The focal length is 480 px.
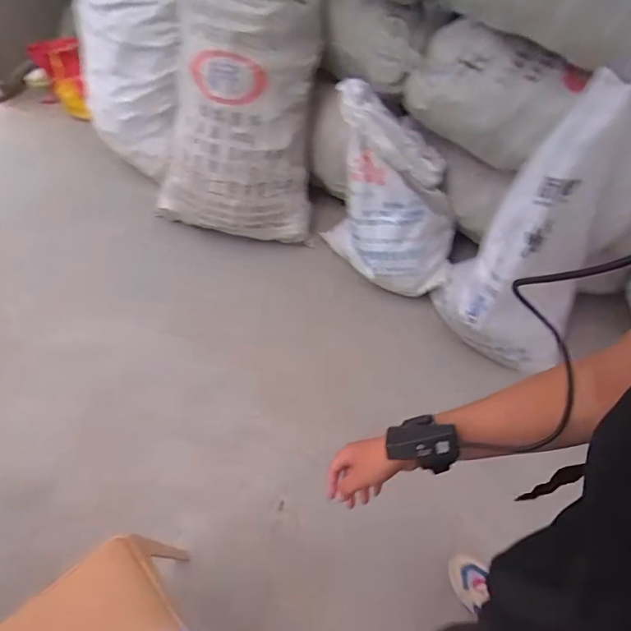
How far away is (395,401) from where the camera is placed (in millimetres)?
1464

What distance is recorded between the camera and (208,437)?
135.1 centimetres

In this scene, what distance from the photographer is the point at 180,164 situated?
1.579 metres

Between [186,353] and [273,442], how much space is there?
16.56 inches

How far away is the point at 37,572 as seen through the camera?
3.982ft

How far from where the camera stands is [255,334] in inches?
62.28

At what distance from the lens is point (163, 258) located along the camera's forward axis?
66.02 inches

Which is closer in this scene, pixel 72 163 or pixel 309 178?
pixel 309 178

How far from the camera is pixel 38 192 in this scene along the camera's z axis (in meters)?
1.678

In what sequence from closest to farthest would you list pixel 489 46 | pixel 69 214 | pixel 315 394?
pixel 489 46 → pixel 315 394 → pixel 69 214

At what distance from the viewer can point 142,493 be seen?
1.243 metres

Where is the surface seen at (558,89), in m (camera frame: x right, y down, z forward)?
(0.627, -0.584, 1.233)

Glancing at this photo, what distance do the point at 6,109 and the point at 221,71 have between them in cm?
129.3

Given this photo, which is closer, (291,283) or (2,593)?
(2,593)

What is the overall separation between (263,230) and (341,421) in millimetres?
696

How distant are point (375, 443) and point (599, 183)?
844mm

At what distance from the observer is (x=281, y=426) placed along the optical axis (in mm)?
1423

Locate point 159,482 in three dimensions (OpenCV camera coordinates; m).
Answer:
(-0.410, 0.440, 1.258)

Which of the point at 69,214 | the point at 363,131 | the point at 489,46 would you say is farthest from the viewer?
the point at 69,214

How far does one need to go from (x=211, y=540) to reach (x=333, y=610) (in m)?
0.361

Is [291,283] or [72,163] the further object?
[72,163]

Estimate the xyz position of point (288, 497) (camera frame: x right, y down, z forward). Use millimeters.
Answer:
(-75, 510, 1339)

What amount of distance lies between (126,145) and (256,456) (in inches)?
47.46
